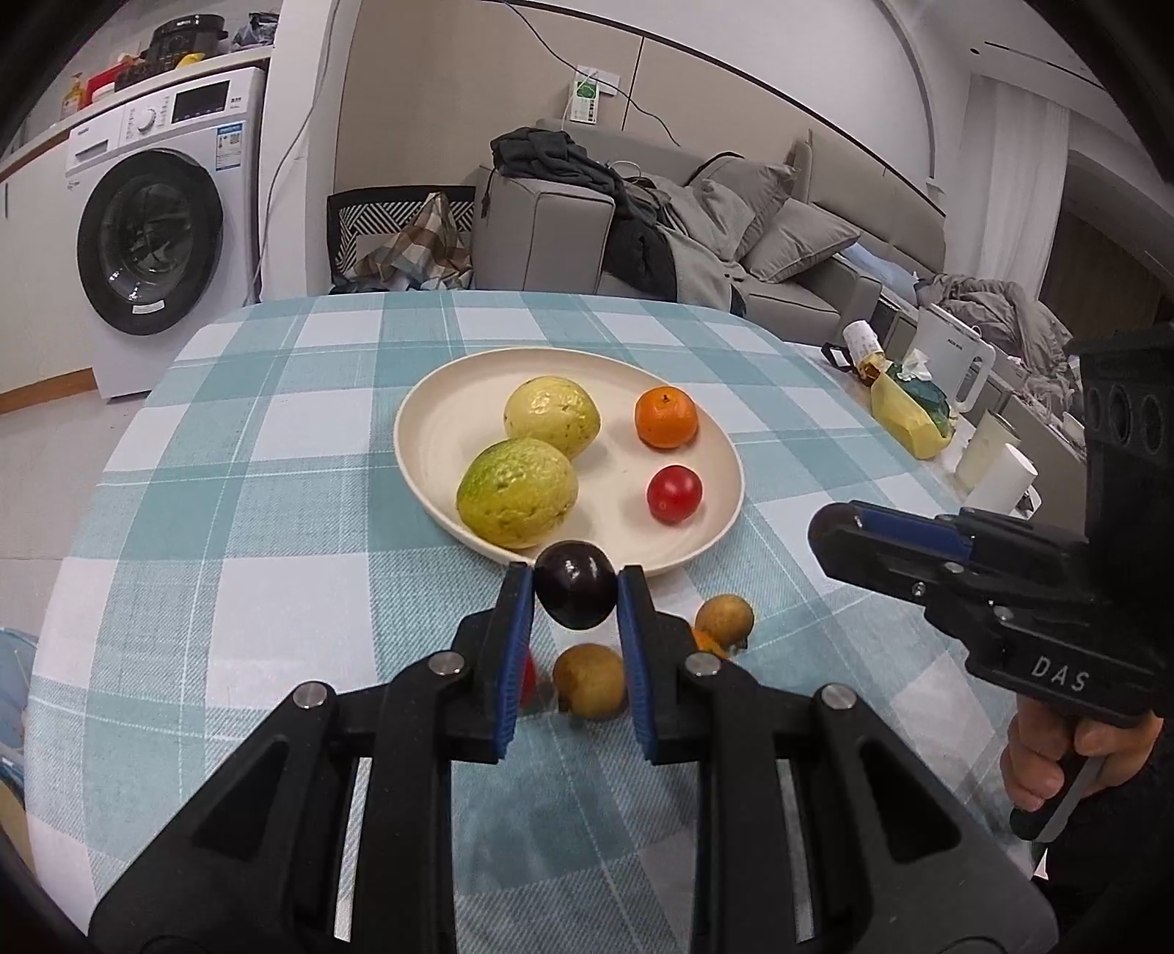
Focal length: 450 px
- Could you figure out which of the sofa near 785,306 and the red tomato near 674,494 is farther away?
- the sofa
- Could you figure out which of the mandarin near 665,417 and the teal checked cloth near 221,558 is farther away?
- the mandarin
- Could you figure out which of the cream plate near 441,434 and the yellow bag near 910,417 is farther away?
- the yellow bag
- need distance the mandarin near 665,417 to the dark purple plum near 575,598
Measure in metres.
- 0.175 metres
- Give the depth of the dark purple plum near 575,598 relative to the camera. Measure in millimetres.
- 115 millimetres
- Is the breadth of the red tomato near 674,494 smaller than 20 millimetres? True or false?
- false
